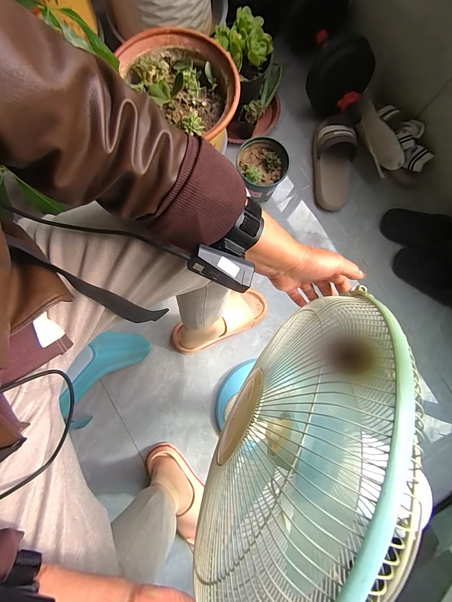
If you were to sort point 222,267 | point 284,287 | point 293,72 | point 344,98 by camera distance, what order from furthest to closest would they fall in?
point 293,72, point 344,98, point 284,287, point 222,267

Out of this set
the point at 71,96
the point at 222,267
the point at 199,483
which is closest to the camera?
the point at 71,96

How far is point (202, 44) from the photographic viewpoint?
2.001 feet

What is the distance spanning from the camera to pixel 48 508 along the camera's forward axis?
1.097 ft

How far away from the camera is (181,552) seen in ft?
2.318

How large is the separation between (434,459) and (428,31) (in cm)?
110.5

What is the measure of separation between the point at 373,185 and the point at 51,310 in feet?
3.009

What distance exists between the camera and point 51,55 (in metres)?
0.166

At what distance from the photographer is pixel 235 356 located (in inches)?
30.54

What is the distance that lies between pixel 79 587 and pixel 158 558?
8.61 inches

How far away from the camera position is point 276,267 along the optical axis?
1.173ft

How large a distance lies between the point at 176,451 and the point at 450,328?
821mm

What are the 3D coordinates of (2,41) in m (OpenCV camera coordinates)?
(-0.112, -0.130, 0.139)

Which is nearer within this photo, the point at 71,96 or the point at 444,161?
the point at 71,96

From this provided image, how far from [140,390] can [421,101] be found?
1.083m

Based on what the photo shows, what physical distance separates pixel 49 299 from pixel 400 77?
1047 mm

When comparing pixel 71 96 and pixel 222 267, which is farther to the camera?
pixel 222 267

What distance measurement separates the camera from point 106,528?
0.394 meters

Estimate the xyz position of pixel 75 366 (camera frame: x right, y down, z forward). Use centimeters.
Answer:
(-26.2, 11.3, 48.1)

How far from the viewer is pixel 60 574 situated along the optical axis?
0.904 feet

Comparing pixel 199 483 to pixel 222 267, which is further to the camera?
pixel 199 483

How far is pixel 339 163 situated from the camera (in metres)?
0.817

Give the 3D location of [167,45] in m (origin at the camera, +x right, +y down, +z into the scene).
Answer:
(-0.131, -0.554, 0.617)
